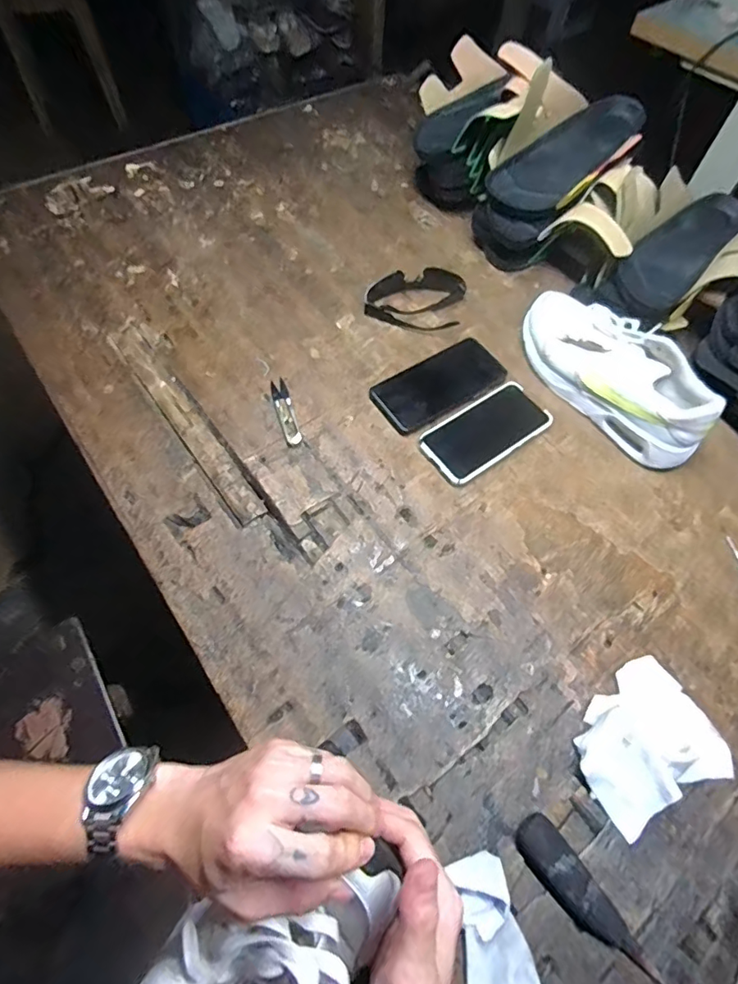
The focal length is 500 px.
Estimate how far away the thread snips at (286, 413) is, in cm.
59.6
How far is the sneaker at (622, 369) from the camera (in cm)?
60.4
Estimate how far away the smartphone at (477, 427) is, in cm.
59.5
